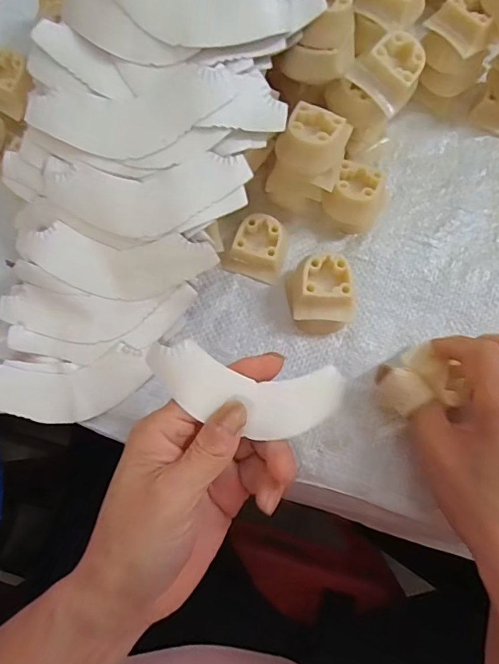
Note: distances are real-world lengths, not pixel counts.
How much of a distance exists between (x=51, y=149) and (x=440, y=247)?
25.5 centimetres

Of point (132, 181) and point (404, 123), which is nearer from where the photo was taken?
point (132, 181)

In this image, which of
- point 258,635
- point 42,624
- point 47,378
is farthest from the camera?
point 258,635

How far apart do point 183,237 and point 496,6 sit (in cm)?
25.2

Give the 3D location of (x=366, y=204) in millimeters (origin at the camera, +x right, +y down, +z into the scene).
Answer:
(75, -82, 289)

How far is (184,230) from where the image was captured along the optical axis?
246 mm

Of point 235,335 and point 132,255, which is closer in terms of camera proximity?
point 132,255

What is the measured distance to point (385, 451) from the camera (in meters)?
0.28

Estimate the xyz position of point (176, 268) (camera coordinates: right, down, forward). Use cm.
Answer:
(-4.2, -3.7, 25.8)

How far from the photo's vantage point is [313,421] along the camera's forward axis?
0.764 ft

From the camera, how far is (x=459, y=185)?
1.069 feet

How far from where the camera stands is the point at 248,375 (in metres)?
0.22

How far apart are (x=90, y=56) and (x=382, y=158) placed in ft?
0.67

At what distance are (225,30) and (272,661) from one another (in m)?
0.41

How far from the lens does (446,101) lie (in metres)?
0.34

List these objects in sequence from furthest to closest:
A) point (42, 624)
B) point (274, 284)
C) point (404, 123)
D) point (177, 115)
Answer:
point (404, 123) > point (274, 284) > point (177, 115) > point (42, 624)

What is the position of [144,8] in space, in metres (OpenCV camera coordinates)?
(-0.054, -0.166, 0.229)

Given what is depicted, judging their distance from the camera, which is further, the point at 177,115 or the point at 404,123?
the point at 404,123

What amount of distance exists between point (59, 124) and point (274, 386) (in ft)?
0.62

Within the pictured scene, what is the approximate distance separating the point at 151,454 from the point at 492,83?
13.67 inches

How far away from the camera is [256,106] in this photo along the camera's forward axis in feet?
0.80

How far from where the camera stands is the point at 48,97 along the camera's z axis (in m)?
0.25

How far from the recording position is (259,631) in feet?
1.30
